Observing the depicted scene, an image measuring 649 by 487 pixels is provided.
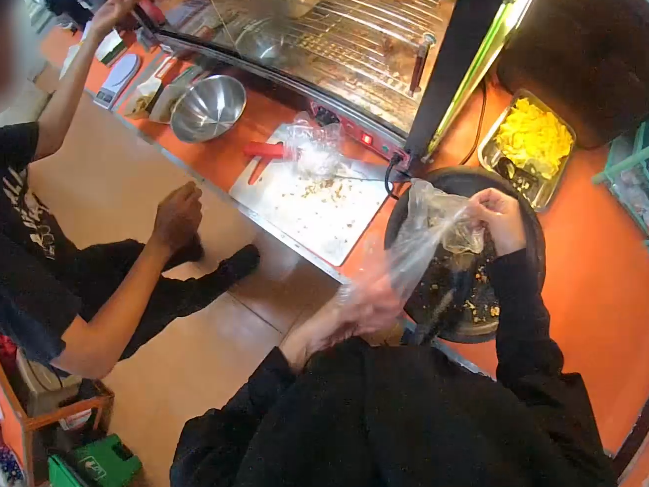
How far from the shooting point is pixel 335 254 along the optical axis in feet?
1.998

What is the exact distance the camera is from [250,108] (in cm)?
68.6

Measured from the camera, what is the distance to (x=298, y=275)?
54.29 inches

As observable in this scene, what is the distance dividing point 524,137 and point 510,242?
0.417m

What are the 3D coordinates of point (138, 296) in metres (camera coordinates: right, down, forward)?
(-0.345, 0.091, 0.480)

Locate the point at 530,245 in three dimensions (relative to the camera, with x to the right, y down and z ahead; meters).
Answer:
(0.425, -0.003, 0.527)

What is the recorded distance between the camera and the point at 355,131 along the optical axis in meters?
0.583

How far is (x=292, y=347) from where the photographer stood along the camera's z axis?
0.423 metres

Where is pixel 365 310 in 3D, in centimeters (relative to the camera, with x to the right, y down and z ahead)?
(5.8, 9.6, 42.9)

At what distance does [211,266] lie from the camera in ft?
4.870

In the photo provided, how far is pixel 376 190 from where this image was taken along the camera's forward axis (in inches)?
24.61

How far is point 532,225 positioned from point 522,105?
0.331m

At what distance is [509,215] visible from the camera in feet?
1.152

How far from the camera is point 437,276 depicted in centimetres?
56.7

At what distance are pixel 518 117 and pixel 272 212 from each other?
24.72 inches
